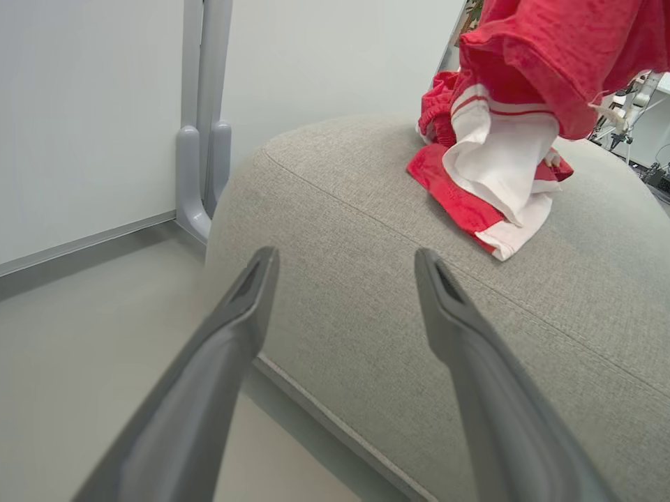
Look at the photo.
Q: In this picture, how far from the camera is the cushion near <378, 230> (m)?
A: About 0.286 meters.
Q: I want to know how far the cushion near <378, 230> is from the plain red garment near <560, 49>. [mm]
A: About 192 millimeters.
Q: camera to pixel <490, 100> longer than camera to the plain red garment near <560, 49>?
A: Yep.
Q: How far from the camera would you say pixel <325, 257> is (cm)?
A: About 29.8 centimeters.
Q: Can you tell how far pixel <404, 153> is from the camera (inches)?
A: About 13.9 inches.
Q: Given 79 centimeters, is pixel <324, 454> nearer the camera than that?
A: Yep.
